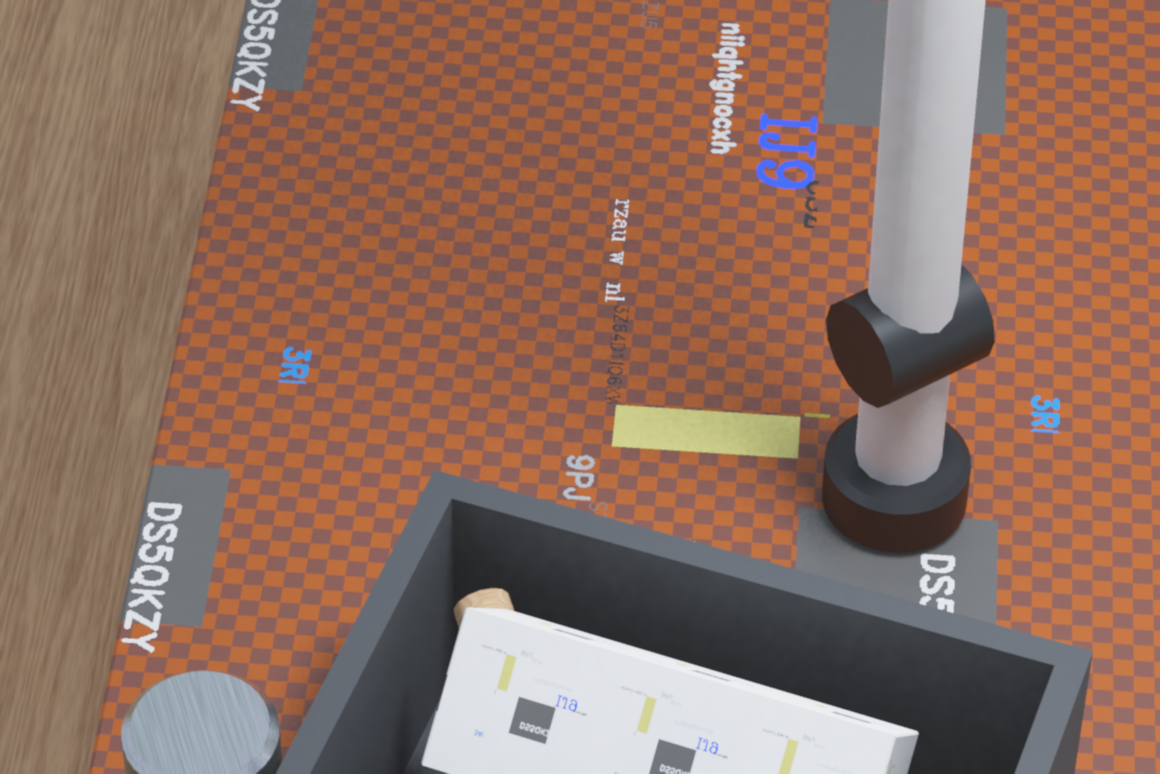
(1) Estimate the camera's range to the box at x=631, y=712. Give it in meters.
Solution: About 1.74 m from the camera.
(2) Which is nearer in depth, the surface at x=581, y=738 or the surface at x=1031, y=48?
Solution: The surface at x=581, y=738 is closest.
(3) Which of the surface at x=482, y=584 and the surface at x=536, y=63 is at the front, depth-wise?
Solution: The surface at x=482, y=584, I think.
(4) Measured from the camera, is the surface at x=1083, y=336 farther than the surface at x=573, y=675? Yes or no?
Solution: Yes
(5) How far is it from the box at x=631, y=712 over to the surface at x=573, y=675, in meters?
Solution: About 0.03 m, straight-line.
